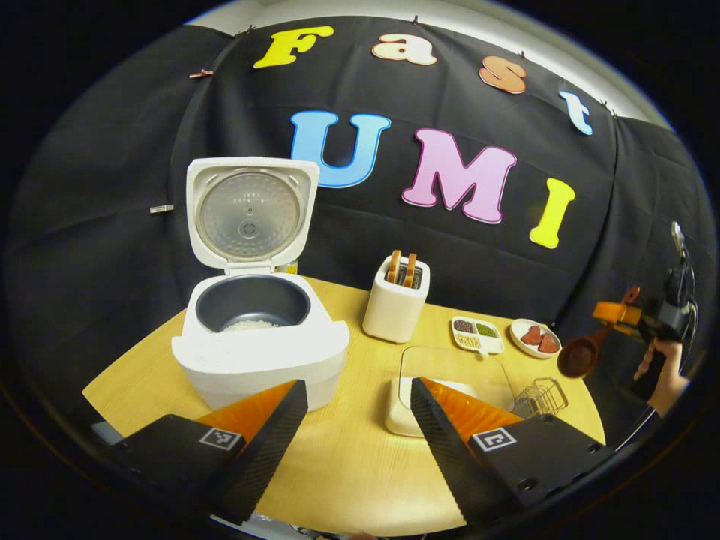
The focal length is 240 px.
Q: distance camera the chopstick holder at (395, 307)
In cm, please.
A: 50.0 cm.
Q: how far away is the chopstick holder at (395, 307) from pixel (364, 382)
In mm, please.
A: 190 mm.
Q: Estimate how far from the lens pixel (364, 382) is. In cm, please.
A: 42.4 cm.
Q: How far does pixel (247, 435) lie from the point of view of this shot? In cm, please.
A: 7.1 cm.
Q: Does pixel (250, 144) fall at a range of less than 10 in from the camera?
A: No.
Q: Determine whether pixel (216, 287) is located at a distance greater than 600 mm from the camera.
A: No.
